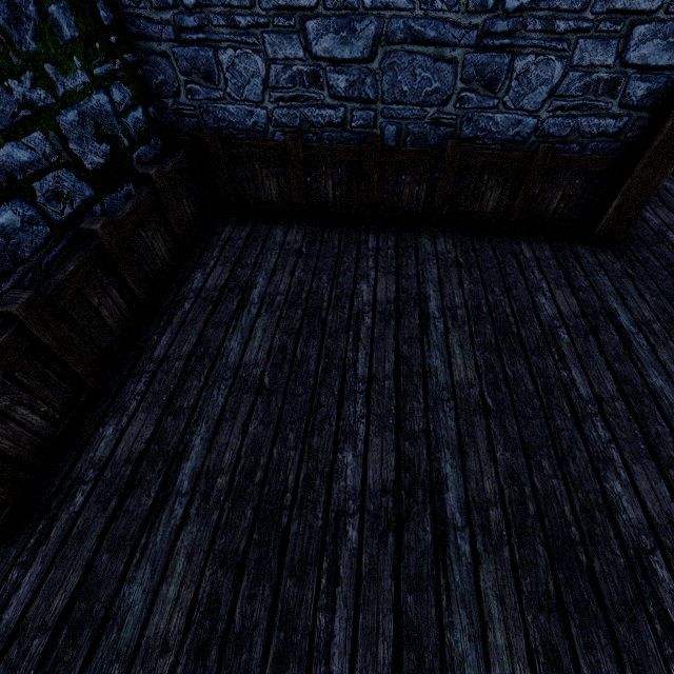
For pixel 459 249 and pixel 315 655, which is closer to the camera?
pixel 315 655

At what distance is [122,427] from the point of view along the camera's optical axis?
9.27 ft

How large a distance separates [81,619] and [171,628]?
55cm

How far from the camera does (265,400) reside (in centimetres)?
298

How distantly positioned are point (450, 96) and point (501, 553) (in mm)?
4211

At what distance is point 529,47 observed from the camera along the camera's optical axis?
322 centimetres

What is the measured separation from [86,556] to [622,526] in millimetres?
3652

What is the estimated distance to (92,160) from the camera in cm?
315

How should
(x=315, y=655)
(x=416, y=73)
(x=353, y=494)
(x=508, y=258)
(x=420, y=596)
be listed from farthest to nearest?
1. (x=508, y=258)
2. (x=416, y=73)
3. (x=353, y=494)
4. (x=420, y=596)
5. (x=315, y=655)

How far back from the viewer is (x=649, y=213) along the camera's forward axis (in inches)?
194

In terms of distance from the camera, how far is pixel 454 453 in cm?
267

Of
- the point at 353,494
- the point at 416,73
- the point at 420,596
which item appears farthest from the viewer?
the point at 416,73

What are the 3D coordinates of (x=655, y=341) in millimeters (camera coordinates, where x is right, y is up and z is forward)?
(3203, -48, 3389)

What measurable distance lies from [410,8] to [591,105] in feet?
6.90

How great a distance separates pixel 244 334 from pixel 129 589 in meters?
2.13

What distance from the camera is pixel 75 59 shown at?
9.50 feet

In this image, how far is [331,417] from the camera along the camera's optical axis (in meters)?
2.87

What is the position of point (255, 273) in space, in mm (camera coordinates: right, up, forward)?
(-991, 773, 4090)

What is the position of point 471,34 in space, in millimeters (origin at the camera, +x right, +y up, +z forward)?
(1271, 2866, 3189)

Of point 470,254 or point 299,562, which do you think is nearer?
point 299,562

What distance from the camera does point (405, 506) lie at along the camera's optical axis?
2428mm

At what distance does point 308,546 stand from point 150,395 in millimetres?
1877

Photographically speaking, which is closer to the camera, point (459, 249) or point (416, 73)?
point (416, 73)
